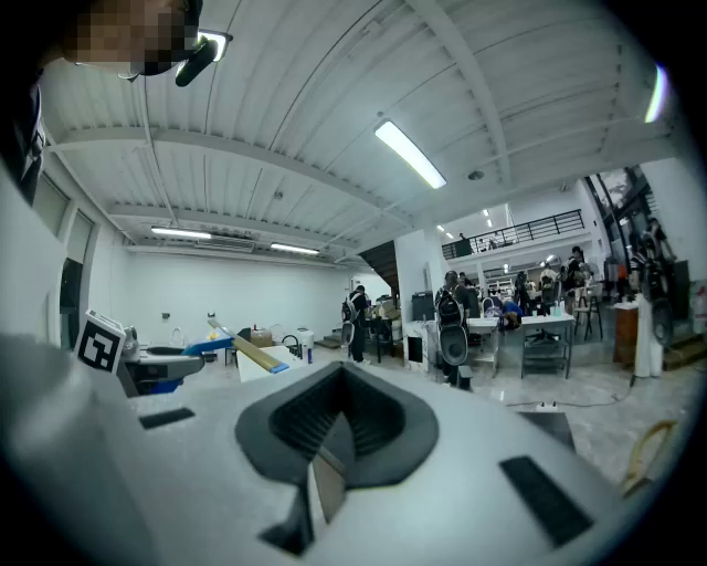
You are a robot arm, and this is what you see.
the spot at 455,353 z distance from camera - 1.9 m
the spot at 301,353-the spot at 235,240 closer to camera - the spot at 301,353
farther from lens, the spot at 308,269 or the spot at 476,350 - the spot at 308,269
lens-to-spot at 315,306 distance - 5.0 m
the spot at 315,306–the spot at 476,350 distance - 4.2 m
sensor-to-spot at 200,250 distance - 3.0 m
